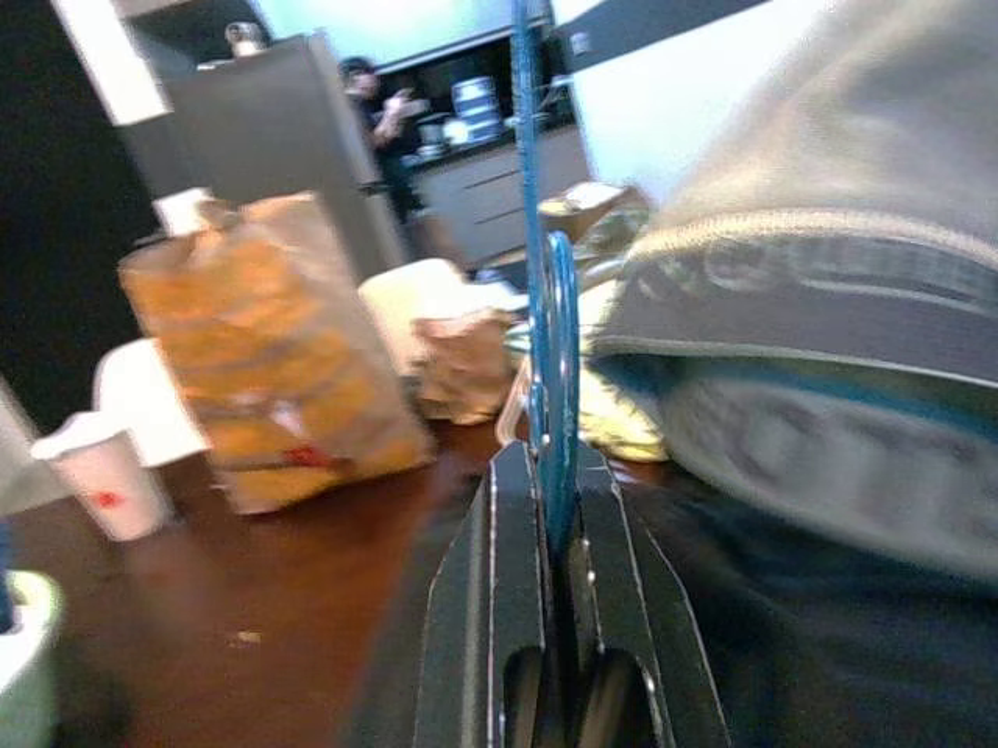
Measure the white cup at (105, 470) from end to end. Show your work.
True span ~ 14.5 cm
Edge pixels: (64, 426), (159, 527)
Span in the image = sqrt((159 - 64)**2 + (527 - 426)**2) = 139 px
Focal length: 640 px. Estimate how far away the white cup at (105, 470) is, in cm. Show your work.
Depth = focal length * true span / span in the image = 640 * 14.5 / 139 = 66.8 cm
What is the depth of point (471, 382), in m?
0.691
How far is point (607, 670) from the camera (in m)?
0.067
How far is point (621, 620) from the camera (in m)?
0.069
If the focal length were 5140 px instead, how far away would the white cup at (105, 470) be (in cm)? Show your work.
Depth = focal length * true span / span in the image = 5140 * 14.5 / 139 = 536.2 cm
